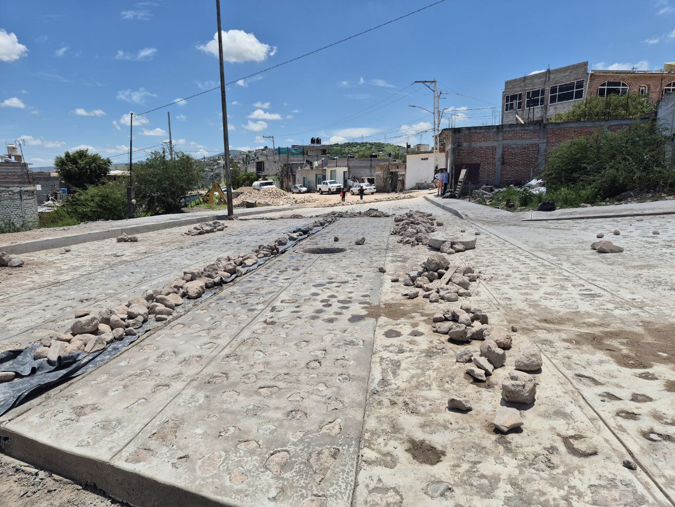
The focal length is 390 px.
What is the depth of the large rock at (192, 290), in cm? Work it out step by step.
Edge pixels: (182, 288), (205, 288)
Physical size ~ 28.0 cm
Apparent size = 205 - 182 = 23 px
Depth = focal length * physical size / apparent size = 390 * 28.0 / 23 = 474.8 cm
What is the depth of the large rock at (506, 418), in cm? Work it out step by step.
Edge pixels: (492, 422), (523, 422)
Physical size ~ 16.5 cm
Apparent size = 523 - 492 = 31 px
Depth = focal length * physical size / apparent size = 390 * 16.5 / 31 = 207.6 cm
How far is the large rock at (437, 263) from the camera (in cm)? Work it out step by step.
Edge pixels: (422, 265), (449, 261)
Physical size ~ 37.4 cm
Apparent size = sqrt((449 - 422)**2 + (265 - 261)**2) = 27 px
Depth = focal length * physical size / apparent size = 390 * 37.4 / 27 = 540.2 cm
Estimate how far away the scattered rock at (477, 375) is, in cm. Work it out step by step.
Edge pixels: (465, 371), (486, 378)
Physical size ~ 14.9 cm
Apparent size = sqrt((486 - 465)**2 + (378 - 371)**2) = 22 px
Depth = focal length * physical size / apparent size = 390 * 14.9 / 22 = 264.1 cm
